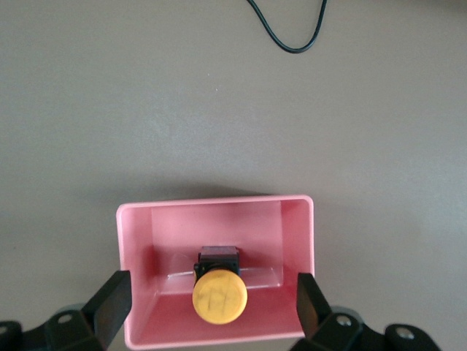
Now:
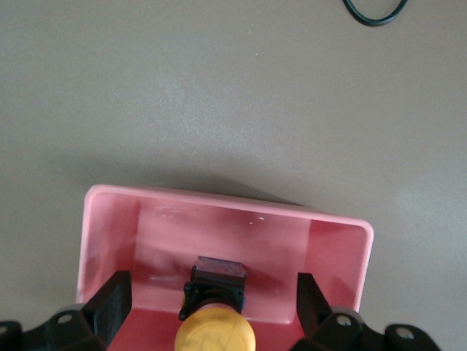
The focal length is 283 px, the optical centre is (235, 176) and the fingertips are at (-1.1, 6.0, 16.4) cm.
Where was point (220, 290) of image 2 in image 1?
[220, 264]
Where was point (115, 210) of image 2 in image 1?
[136, 220]
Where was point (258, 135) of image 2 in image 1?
[229, 148]
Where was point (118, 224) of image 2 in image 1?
[139, 230]
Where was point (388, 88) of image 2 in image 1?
[319, 95]
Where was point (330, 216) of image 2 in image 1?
[286, 196]
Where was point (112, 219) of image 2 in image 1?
[134, 226]
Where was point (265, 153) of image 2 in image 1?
[237, 161]
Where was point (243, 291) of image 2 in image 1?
[237, 262]
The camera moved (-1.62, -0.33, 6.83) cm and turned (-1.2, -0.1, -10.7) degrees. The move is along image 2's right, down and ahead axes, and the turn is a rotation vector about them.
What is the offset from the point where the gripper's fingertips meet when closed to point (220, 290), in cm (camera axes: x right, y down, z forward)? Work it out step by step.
Same point in image 1: (220, 264)
Lens distortion: small
With the camera's turn undone = (220, 264) rotated by (1.2, 0.1, 10.7) degrees = (205, 253)
Parallax in y = 253 − 290 = -37 px
Pixels from centre = 253 − 176 = 77 px
Depth = (focal length × move down − pixels from centre × move ahead) ÷ parallax = (283 × (-0.33) − 77 × 6.83) ÷ (-37) = (-93.39 − 525.91) ÷ (-37) = -619.3 ÷ (-37) = 16.7 cm
Right of the camera = (x − centre x) × depth ÷ focal length = (220 − 235) × 16.7 ÷ 283 = -0.9 cm
Down from the camera = (y − centre y) × depth ÷ focal length = (290 − 176) × 16.7 ÷ 283 = 6.7 cm
Offset = (right, down, depth) − fingertips = (-0.9, 6.7, 16.7) − (-1.1, 6.0, 16.4) = (0.2, 0.7, 0.3) cm
Would the fingertips close on that exact spot? yes
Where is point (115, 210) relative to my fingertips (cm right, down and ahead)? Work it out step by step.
Same point in image 1: (136, 220)
Lens distortion: small
With the camera's turn undone = (136, 220) rotated by (1.2, 0.1, 10.7) degrees = (131, 195)
Parallax in x = 131 − 115 = 16 px
Pixels from centre = 131 − 235 = -104 px
Depth = (focal length × move right − pixels from centre × move ahead) ÷ parallax = (283 × (-1.62) − (-104) × 6.83) ÷ 16 = (-458.46 − (-710.32)) ÷ 16 = 251.86 ÷ 16 = 15.7 cm
Right of the camera = (x − centre x) × depth ÷ focal length = (115 − 235) × 15.7 ÷ 283 = -6.7 cm
Down from the camera = (y − centre y) × depth ÷ focal length = (210 − 176) × 15.7 ÷ 283 = 1.9 cm
Offset = (right, down, depth) − fingertips = (-6.7, 1.9, 15.7) − (-1.1, 6.0, 16.4) = (-5.6, -4.1, -0.7) cm
Would the fingertips close on that exact spot? no
